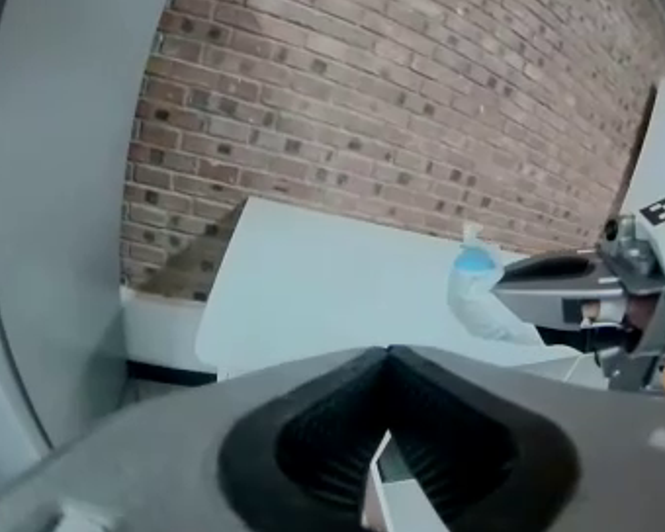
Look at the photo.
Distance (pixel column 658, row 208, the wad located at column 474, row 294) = 16 centimetres.
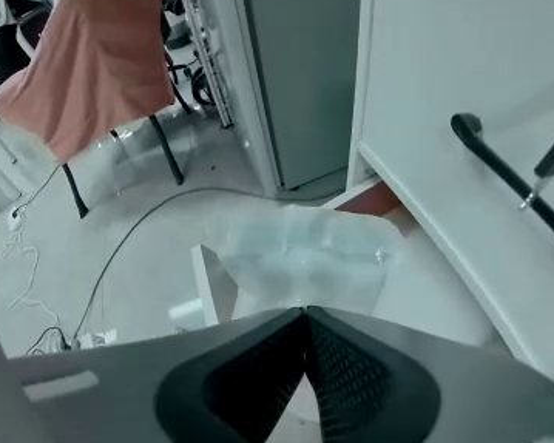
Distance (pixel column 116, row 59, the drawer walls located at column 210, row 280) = 74 centimetres.
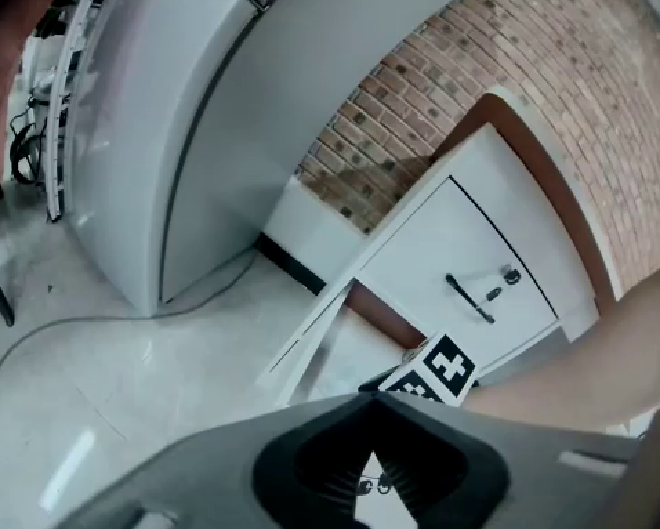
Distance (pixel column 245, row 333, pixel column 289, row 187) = 56 centimetres.
